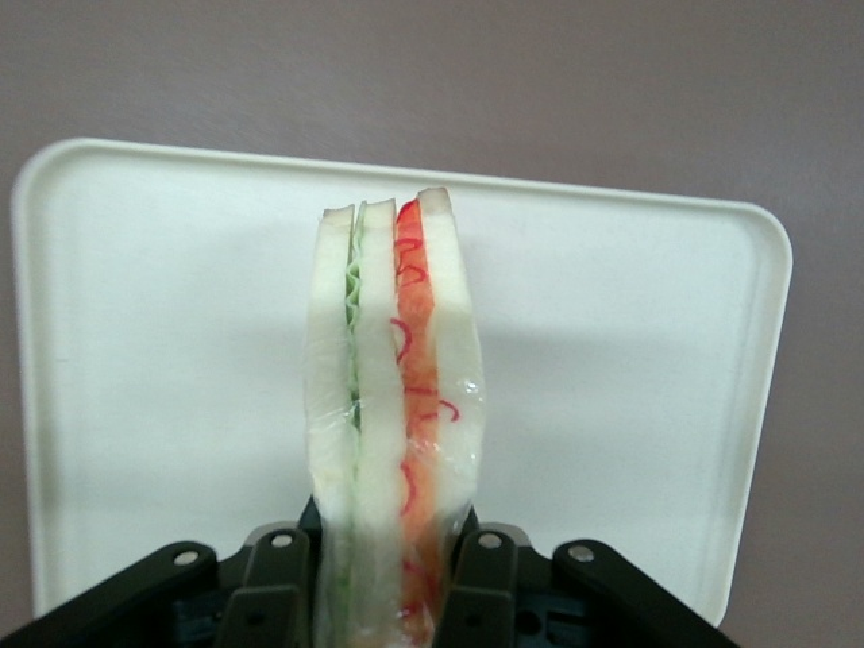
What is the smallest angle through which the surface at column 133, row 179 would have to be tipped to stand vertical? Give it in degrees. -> 87 degrees
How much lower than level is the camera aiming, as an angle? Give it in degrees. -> 79 degrees
